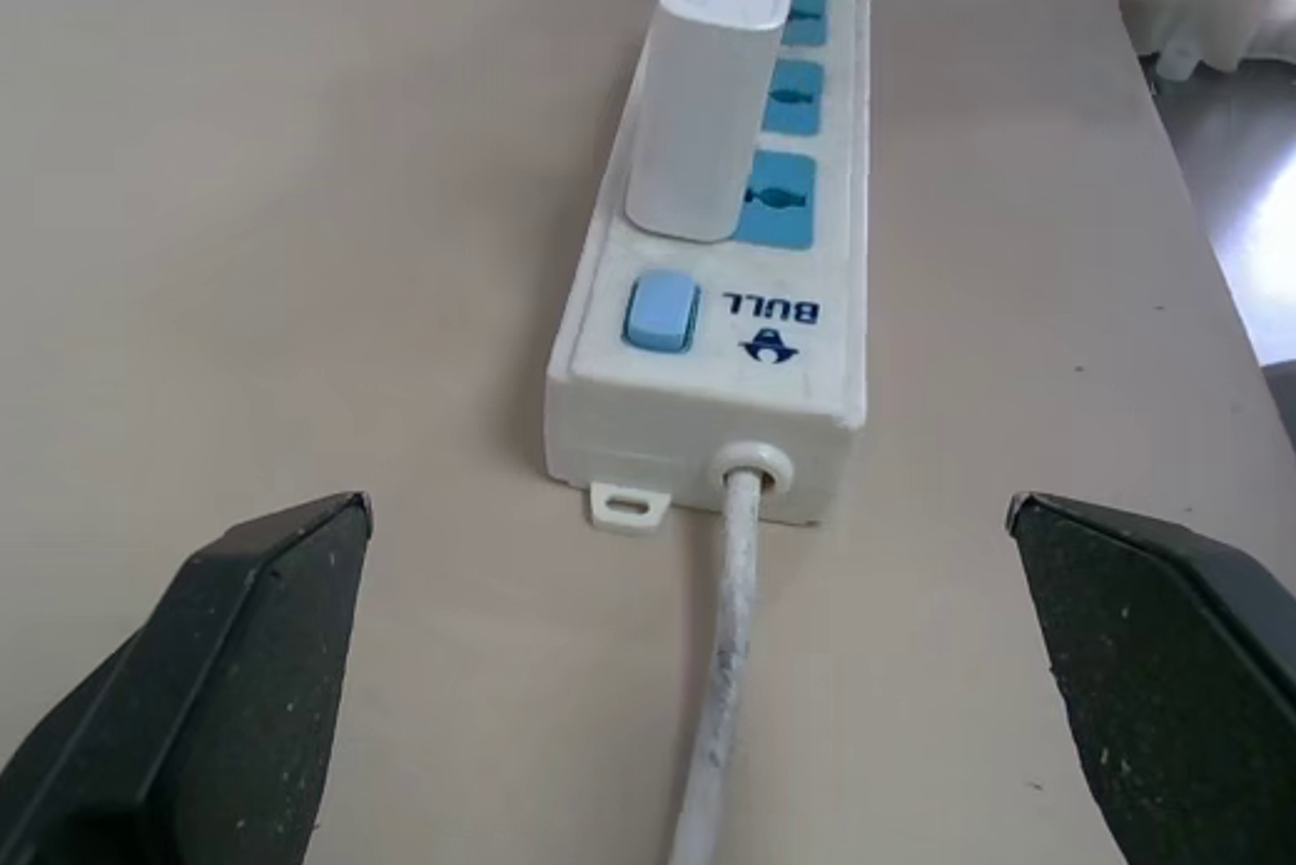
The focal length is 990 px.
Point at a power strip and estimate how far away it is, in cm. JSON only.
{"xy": [706, 360], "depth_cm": 16.9}
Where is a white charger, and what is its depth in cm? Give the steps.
Pixel: (724, 6)
Edges: (648, 69), (765, 97)
Apparent span = sqrt((765 - 648)**2 + (97 - 69)**2) = 120 px
True span ~ 2.0 cm
Distance from the camera = focal length * true span / apparent span = 990 * 2.0 / 120 = 16.5 cm
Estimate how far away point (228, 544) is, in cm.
8.2
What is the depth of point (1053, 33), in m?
0.310
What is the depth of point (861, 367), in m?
0.171
